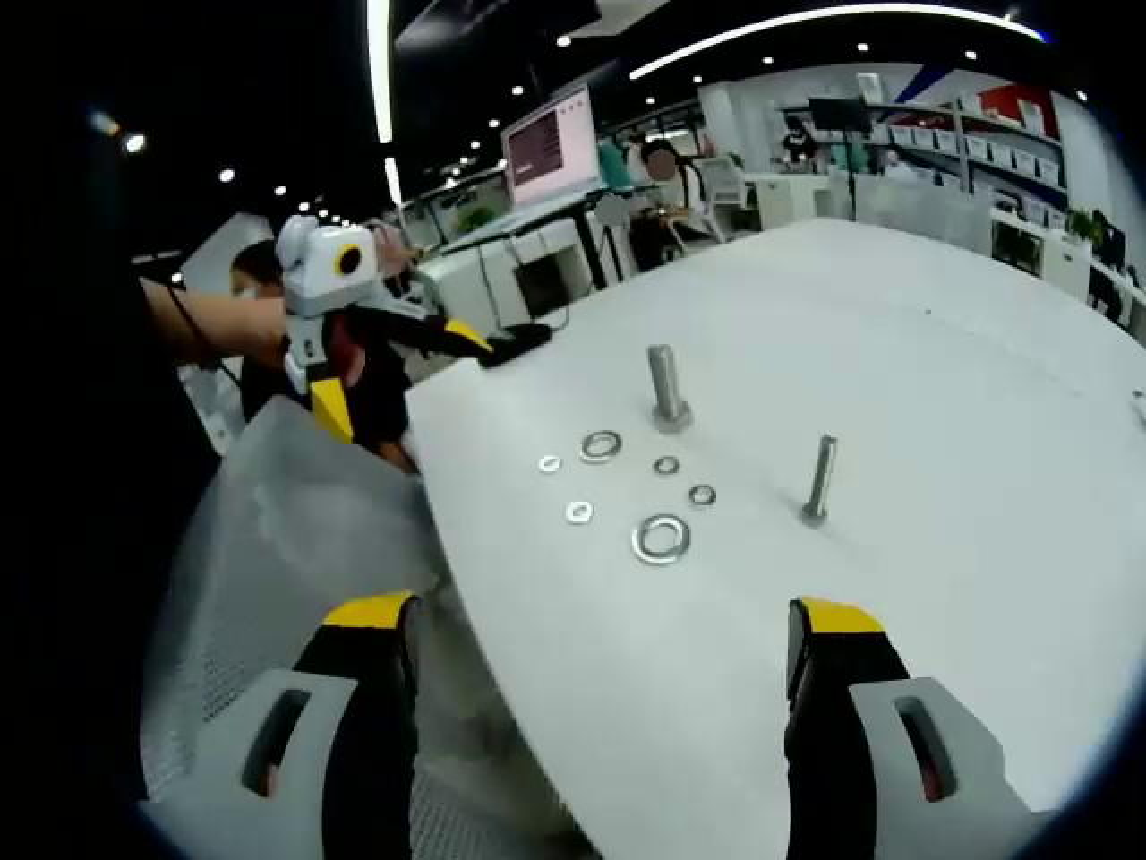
Quick check: the large washer located at (663, 538) wider than 6.8 centimetres? Return a boolean. Answer: false
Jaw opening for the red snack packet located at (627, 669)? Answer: no red snack packet visible
